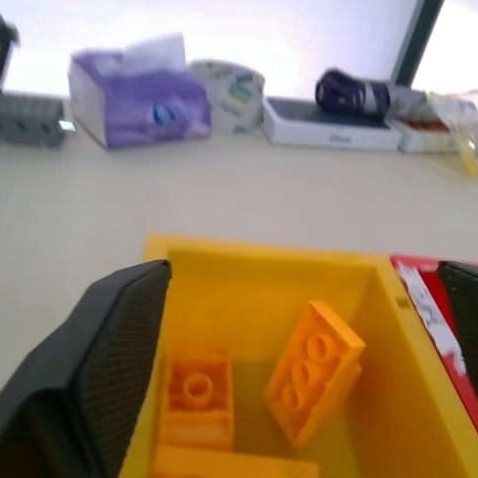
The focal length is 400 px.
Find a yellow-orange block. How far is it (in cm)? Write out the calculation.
Position in the image: (313, 370)
Edge pixels: (280, 358), (346, 394)
Apparent size = sqrt((346 - 280)**2 + (394 - 358)**2) = 75 px
Physical size ~ 3.4 cm
Distance = focal length * physical size / apparent size = 400 * 3.4 / 75 = 18.1 cm
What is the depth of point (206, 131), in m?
0.442
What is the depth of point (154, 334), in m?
0.092
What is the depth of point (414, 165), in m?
0.500
